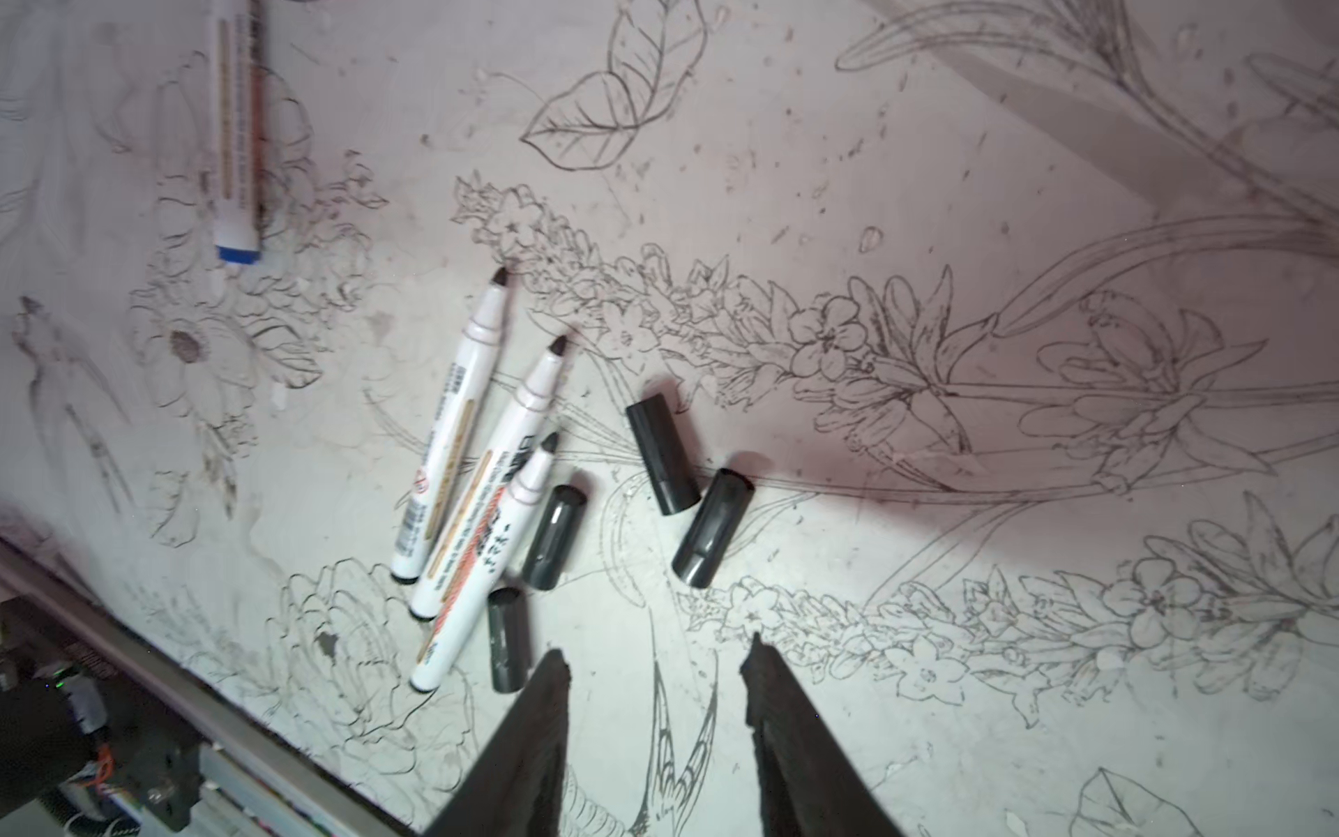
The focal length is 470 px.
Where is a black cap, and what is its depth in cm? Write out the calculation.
Pixel: (671, 475)
Endpoints: (643, 401), (684, 509)
Size in the image = sqrt((684 - 643)^2 + (509 - 401)^2) = 116 px
Real size: about 3.3 cm
Depth = focal length * real size / size in the image = 470 * 3.3 / 116 = 13.4 cm
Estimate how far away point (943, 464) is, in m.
0.13
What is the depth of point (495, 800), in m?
0.06
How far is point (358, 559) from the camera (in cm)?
21.3
